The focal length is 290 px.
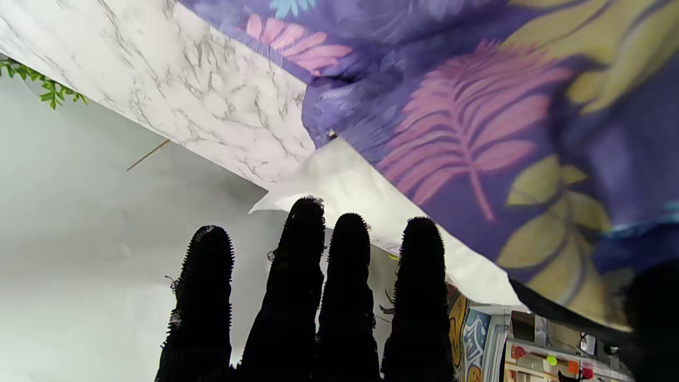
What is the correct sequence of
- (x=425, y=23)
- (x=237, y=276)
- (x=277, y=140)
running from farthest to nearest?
(x=237, y=276) → (x=277, y=140) → (x=425, y=23)

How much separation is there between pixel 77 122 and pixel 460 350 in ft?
4.457

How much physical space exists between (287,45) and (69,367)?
1.928 feet

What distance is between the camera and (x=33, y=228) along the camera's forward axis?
1.413 feet

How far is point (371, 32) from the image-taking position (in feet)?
0.656

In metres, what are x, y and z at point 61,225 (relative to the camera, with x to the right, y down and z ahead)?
(-0.430, 0.050, 0.454)

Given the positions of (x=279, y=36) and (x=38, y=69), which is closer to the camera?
(x=279, y=36)

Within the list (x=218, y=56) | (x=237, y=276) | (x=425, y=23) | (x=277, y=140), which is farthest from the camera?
(x=237, y=276)

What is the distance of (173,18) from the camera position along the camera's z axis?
0.244 metres

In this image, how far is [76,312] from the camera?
0.451 meters

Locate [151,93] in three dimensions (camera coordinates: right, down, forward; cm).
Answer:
(-23.1, -12.8, 36.8)

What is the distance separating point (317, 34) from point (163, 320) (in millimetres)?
569

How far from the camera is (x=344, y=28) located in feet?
0.673

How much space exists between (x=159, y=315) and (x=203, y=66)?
1.540 feet

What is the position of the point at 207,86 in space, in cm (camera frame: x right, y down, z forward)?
(-13.8, -11.9, 32.0)

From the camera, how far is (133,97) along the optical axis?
0.390 metres

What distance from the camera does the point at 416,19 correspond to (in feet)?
0.599

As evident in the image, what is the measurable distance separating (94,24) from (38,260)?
0.372m

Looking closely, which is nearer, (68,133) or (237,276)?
(68,133)

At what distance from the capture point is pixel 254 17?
217 millimetres

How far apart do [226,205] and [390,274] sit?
650mm

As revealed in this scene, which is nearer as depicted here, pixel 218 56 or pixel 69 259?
pixel 218 56

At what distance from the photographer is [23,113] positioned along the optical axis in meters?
0.435
